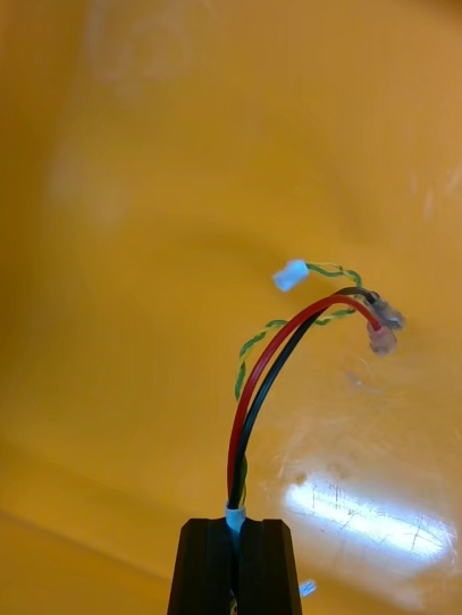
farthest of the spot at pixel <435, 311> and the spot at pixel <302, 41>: spot at pixel <435, 311>
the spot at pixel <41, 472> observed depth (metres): 0.20
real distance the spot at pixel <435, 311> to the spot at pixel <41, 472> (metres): 0.18
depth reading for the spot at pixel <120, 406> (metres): 0.18
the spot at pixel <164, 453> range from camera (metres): 0.19
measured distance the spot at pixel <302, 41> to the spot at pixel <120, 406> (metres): 0.15
